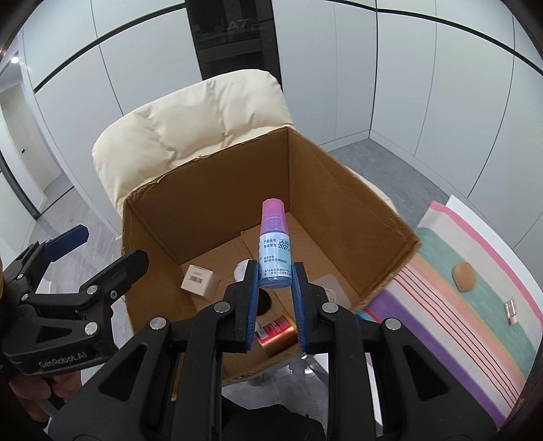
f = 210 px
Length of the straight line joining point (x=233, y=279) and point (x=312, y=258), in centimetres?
16.1 centimetres

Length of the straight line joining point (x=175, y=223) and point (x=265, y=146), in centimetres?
20.4 centimetres

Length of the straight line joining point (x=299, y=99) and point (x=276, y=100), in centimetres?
64.0 centimetres

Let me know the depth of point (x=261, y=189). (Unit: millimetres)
397 millimetres

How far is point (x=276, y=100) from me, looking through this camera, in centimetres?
47.2 centimetres

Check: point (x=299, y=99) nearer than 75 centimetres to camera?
No

